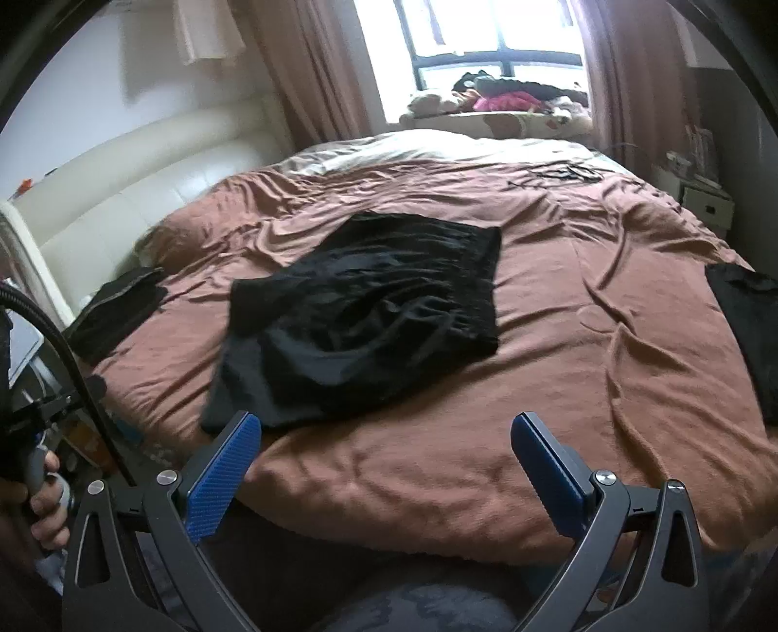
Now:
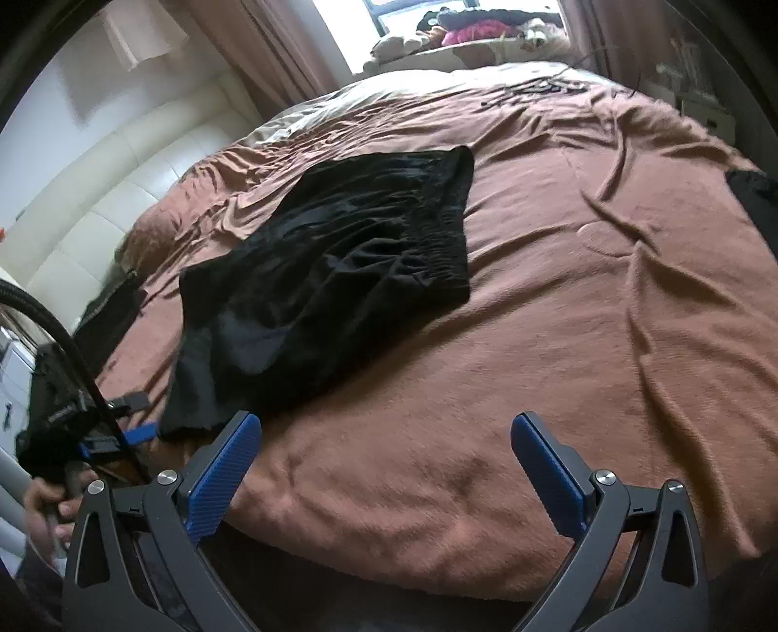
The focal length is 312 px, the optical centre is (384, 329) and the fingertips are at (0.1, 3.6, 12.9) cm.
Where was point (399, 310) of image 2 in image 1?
[451, 352]
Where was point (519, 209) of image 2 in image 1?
[535, 288]
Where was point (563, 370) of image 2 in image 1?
[560, 404]
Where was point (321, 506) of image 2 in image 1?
[388, 489]
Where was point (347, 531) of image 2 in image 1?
[410, 506]
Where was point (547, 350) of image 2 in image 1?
[550, 391]
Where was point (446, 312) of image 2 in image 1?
[481, 359]
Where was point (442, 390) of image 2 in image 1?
[479, 411]
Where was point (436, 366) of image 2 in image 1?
[474, 395]
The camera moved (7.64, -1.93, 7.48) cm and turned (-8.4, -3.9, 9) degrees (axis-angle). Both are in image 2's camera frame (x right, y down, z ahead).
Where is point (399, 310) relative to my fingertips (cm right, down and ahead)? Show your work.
Same point in image 1: (451, 352)
Lens distortion: small
Corrected for the turn = (451, 352) rotated by (8.4, 3.9, -9) degrees = (473, 294)
Shift in x = 473 - 399 = 74 px
Pixels from centre = 473 - 384 = 89 px
Depth = (focal length * move right - pixels from centre * move ahead) / shift = (312 * 7.64 - 89 * 7.48) / 74 = (2383.68 - 665.72) / 74 = 1717.96 / 74 = 23.2 cm
Right of the camera = (x - centre x) * depth / focal length = (399 - 384) * 23.2 / 312 = 1.1 cm
Down from the camera = (y - centre y) * depth / focal length = (310 - 329) * 23.2 / 312 = -1.4 cm
Offset = (right, down, depth) - fingertips = (1.1, -1.4, 23.2) - (0.1, 3.6, 12.9) = (1.0, -5.0, 10.3) cm
Between the fingers? no
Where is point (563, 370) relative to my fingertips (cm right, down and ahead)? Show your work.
Same point in image 1: (560, 404)
Lens distortion: too large to triangulate
Depth: about 17.1 cm
Right of the camera: about 11.3 cm
Down from the camera: about 2.5 cm
Offset = (right, down, depth) - fingertips = (11.3, 2.5, 17.1) - (0.1, 3.6, 12.9) = (11.2, -1.1, 4.2) cm
Between the fingers? no
